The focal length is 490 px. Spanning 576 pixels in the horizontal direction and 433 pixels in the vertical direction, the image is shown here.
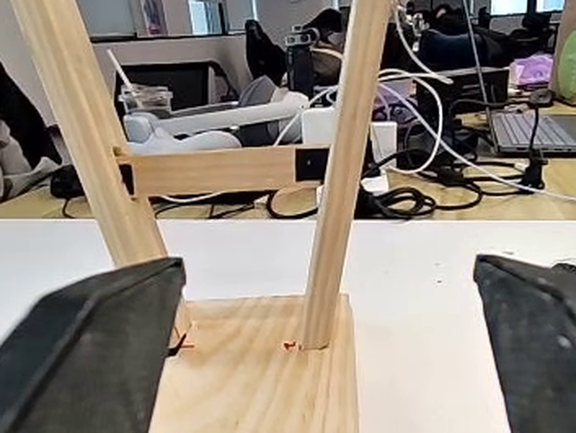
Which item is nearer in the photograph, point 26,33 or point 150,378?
point 150,378

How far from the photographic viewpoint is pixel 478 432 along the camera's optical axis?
0.810 ft

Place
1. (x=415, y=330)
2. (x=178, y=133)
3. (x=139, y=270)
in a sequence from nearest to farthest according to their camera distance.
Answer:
(x=139, y=270), (x=415, y=330), (x=178, y=133)

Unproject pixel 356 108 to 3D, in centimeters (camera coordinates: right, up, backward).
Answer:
(3.6, 5.6, -25.7)

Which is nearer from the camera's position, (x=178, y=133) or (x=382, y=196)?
(x=382, y=196)

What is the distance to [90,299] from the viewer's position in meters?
0.074

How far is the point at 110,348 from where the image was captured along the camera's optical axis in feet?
0.246

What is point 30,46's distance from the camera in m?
0.276

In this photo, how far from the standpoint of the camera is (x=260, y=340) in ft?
0.996

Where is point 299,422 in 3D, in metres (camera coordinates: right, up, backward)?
(0.006, -0.099, -0.235)

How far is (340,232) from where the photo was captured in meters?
0.272

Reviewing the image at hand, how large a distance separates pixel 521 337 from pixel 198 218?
567 mm

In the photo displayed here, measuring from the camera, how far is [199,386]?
269mm

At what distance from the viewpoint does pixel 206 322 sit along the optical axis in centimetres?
32.8

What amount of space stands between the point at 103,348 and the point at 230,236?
47.0cm

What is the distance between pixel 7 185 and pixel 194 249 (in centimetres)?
49.9

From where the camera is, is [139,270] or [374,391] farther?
[374,391]

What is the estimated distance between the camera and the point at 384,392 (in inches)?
11.11

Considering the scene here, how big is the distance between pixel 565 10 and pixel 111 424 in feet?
4.814

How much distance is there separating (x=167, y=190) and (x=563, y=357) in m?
0.253

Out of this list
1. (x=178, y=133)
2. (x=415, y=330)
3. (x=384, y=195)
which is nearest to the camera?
(x=415, y=330)

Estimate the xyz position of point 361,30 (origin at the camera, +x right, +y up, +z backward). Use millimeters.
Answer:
(37, 92, -248)

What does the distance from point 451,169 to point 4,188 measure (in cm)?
70.7
